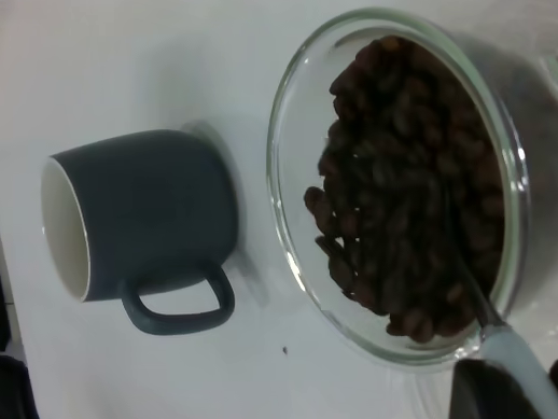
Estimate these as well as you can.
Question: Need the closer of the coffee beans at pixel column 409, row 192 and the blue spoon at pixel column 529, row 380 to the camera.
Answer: the blue spoon

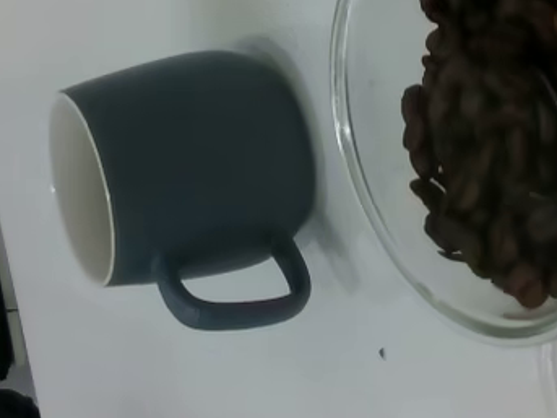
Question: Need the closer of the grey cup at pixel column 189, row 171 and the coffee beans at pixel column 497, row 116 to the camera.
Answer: the coffee beans

